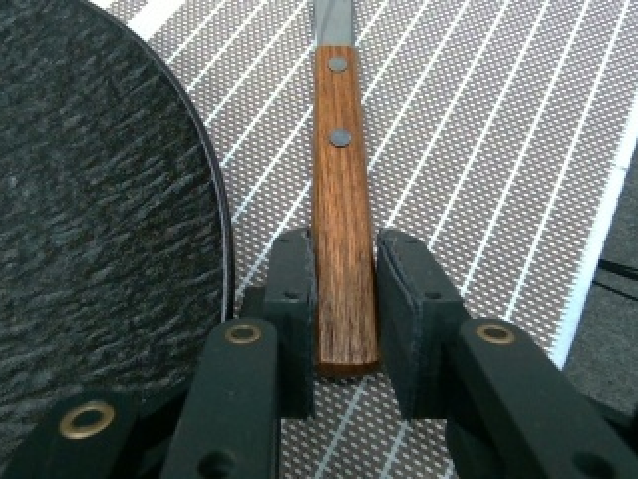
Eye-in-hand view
Taking depth into account, the surface at (393,112) and the surface at (413,460) are 9.8 cm apart.
Taking depth into account, the surface at (310,88) and the surface at (381,344) are 8.7 cm apart.
Taking depth into account, the surface at (206,450) and the surface at (523,228) are 10.7 cm apart.
Looking at the surface at (393,112) and the surface at (381,344), what sits nearer the lens is the surface at (381,344).
Looking through the camera, the surface at (413,460) is about 10.0 cm away.
